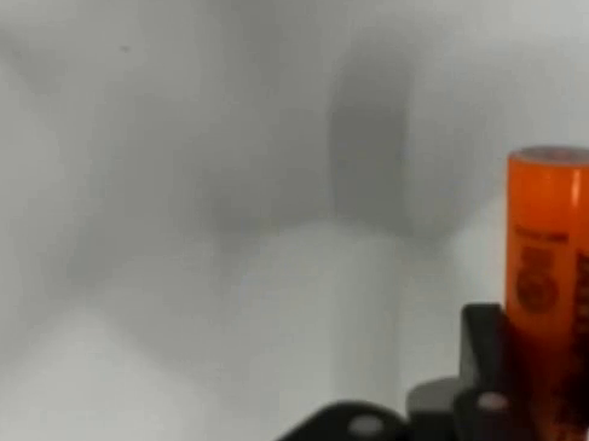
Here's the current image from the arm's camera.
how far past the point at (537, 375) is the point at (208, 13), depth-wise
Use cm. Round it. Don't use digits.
six centimetres
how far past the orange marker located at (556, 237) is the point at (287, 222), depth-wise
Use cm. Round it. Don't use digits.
eight centimetres
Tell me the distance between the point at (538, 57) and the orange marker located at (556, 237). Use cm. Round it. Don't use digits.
eight centimetres
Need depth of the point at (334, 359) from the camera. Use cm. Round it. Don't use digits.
twenty-four centimetres
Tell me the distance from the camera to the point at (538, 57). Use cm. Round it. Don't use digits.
twenty-two centimetres
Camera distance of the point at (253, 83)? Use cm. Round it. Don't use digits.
twenty-one centimetres
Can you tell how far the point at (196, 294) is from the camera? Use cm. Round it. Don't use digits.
twenty-three centimetres
